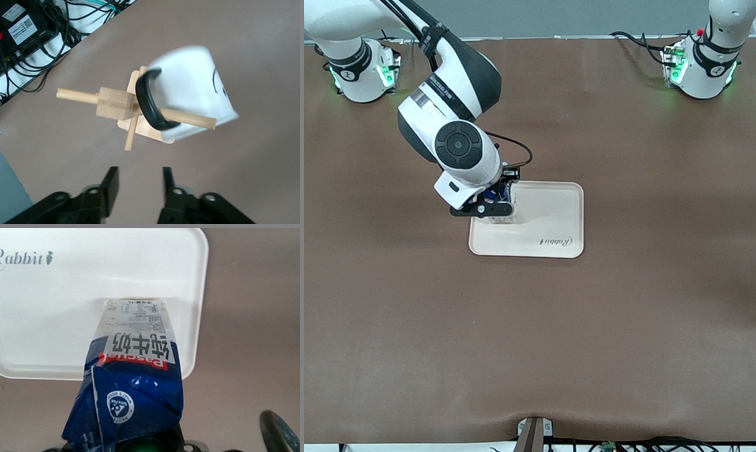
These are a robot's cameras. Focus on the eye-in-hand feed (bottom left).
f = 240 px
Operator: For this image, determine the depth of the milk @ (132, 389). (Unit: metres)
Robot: Around 0.143m.
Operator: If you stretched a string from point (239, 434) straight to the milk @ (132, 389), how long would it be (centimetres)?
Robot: Roughly 36.0cm.
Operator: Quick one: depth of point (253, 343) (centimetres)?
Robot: About 35.0cm from the camera.
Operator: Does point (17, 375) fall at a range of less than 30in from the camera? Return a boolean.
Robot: True
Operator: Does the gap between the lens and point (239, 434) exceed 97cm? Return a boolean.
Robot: False
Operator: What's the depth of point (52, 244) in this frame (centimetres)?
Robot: 28.5cm.
